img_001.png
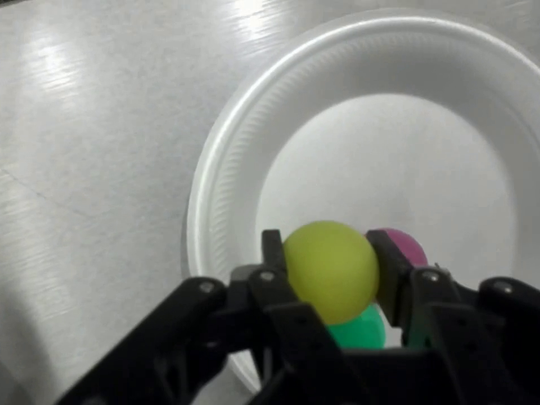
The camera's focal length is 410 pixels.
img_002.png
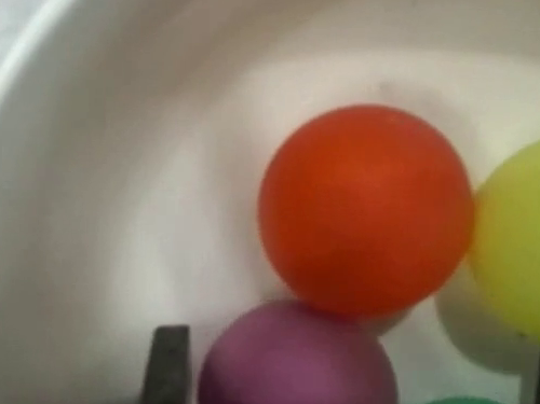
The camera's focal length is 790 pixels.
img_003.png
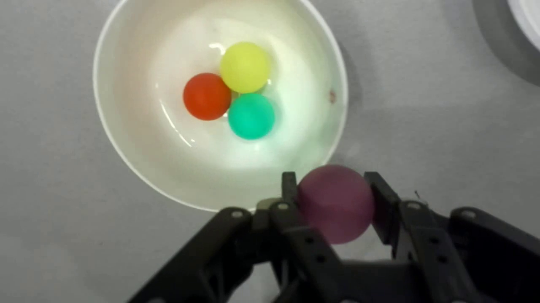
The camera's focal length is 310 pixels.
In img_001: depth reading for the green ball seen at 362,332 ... 19.0 cm
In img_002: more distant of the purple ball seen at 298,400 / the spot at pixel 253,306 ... the spot at pixel 253,306
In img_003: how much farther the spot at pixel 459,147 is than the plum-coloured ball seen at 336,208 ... 13.9 cm
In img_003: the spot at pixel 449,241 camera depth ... 9.7 cm
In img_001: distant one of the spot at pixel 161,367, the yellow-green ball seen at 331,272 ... the yellow-green ball seen at 331,272
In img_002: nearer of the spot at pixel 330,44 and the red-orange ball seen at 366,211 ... the red-orange ball seen at 366,211
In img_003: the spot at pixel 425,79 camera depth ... 26.1 cm
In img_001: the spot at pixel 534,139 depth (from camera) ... 23.2 cm
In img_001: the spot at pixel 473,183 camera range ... 24.0 cm
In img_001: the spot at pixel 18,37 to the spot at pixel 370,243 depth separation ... 4.0 cm
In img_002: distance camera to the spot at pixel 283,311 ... 15.5 cm
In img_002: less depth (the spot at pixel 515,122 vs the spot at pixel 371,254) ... the spot at pixel 371,254
